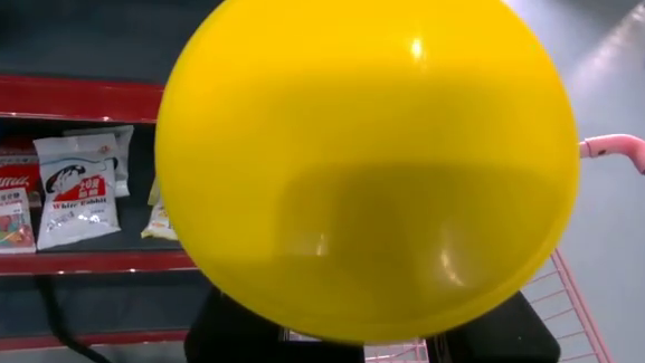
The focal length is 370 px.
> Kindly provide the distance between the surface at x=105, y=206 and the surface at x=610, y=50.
Roughly 3026 millimeters.
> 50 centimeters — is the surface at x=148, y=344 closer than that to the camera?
No
